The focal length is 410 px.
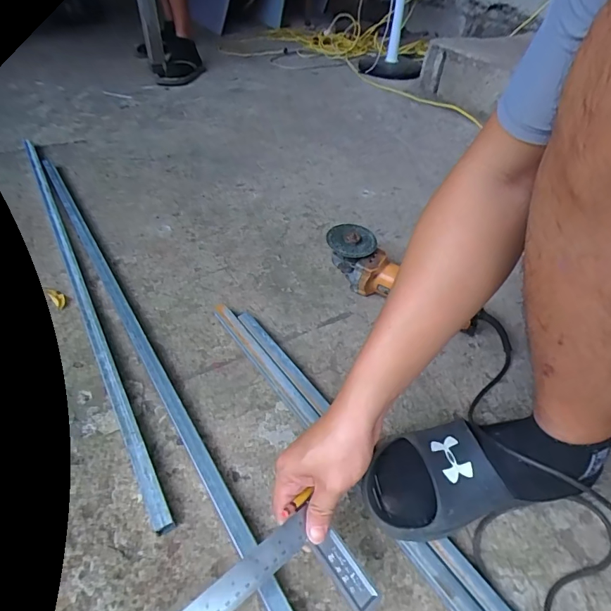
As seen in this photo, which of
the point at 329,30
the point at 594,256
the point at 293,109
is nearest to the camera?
the point at 594,256

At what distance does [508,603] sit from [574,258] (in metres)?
0.38

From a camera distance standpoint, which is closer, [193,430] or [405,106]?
[193,430]

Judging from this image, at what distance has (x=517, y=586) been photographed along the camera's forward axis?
0.43 meters

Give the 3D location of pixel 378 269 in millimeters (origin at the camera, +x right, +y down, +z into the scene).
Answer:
(121, -60, 682)

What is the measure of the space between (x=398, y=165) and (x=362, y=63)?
89.8 centimetres

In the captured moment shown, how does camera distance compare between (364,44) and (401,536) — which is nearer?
(401,536)

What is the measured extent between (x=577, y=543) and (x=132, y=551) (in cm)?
49.1

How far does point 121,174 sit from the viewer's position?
952mm

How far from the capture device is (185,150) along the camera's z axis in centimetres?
105.7

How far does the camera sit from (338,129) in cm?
124.1

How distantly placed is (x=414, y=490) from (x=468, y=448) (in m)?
0.08

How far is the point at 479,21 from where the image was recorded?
76.66 inches

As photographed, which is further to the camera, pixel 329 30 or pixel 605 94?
pixel 329 30

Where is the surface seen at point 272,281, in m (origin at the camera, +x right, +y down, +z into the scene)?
(-0.059, -0.044, 0.742)

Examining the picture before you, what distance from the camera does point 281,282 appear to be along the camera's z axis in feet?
2.44

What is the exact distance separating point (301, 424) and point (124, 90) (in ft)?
4.17

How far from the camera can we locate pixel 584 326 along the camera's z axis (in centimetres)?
27.9

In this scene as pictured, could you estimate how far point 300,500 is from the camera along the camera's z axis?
391 mm

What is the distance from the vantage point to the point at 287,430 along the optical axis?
53.9 centimetres

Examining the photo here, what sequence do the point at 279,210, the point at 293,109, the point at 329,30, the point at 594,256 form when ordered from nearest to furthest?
1. the point at 594,256
2. the point at 279,210
3. the point at 293,109
4. the point at 329,30

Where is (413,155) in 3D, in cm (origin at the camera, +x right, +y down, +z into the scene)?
(30.5, -42.2, 115.4)

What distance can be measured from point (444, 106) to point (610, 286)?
137.2 centimetres
